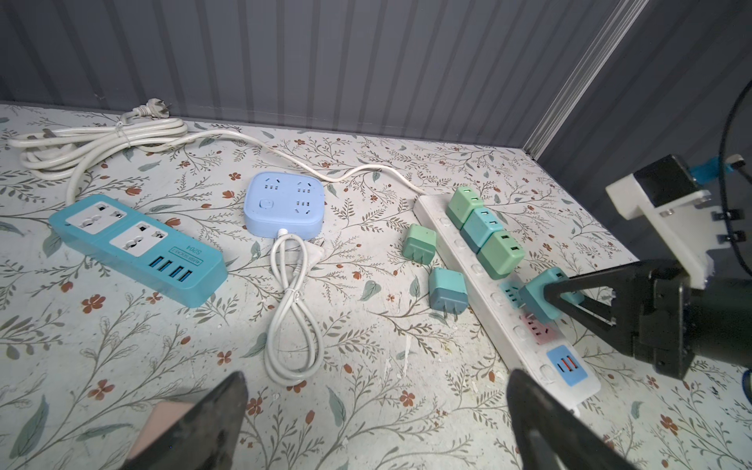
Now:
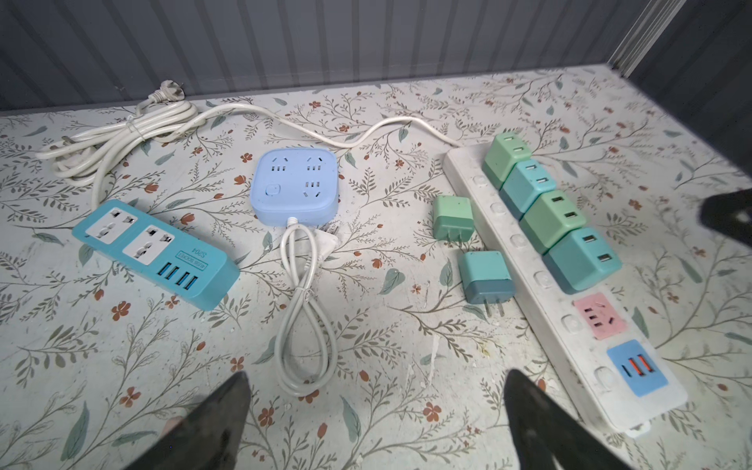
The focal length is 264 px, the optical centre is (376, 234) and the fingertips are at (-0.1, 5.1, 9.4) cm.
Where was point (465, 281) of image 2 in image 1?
[431, 291]
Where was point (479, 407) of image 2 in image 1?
[445, 394]
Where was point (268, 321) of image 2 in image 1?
[256, 319]
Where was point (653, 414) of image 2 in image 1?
[581, 399]
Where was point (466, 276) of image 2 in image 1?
[432, 286]
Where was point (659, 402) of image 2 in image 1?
[583, 390]
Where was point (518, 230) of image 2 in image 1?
[476, 261]
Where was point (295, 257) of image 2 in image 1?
[284, 265]
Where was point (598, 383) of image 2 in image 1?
[543, 377]
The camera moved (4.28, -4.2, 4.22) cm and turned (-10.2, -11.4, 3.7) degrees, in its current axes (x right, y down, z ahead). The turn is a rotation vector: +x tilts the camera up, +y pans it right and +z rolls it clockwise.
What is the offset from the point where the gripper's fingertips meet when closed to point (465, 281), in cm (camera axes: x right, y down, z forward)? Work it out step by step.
Match in image 1: (431, 291)
Lens distortion: small
Without the rotation = (431, 291) rotated by (10.2, 11.4, -3.7) degrees = (489, 240)
Shift in y = 240 - 281 = -41 px
Pixels from centre = 240 - 234 = 6 px
Depth = (focal length × move down - pixels from centre × move ahead) / shift = (264 × (-4.2) - 6 × 4.22) / (-41) = (-1108.8 - 25.32) / (-41) = -1134.12 / (-41) = 27.7 cm
Right of the camera ≈ 9.4 cm
Down from the camera ≈ 4.6 cm
Offset = (right, down, depth) - fingertips = (9.4, 4.6, 27.7) - (-0.1, 5.1, 9.4) = (9.5, -0.5, 18.3) cm
Between the fingers? no
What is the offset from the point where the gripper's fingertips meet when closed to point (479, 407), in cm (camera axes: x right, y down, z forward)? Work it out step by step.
Match in image 1: (445, 394)
Lens distortion: small
Without the rotation = (445, 394) rotated by (10.2, 11.4, -3.7) degrees = (505, 338)
Shift in y = 338 - 407 = -69 px
Pixels from centre = 338 - 234 = 104 px
Depth = (focal length × move down - pixels from centre × move ahead) / shift = (264 × (-4.2) - 104 × 4.22) / (-69) = (-1108.8 - 438.88) / (-69) = -1547.68 / (-69) = 22.4 cm
Right of the camera ≈ 8.8 cm
Down from the camera ≈ 13.7 cm
Offset = (right, down, depth) - fingertips = (8.8, 13.7, 22.4) - (-0.1, 5.1, 9.4) = (8.9, 8.6, 13.0) cm
Between the fingers? no
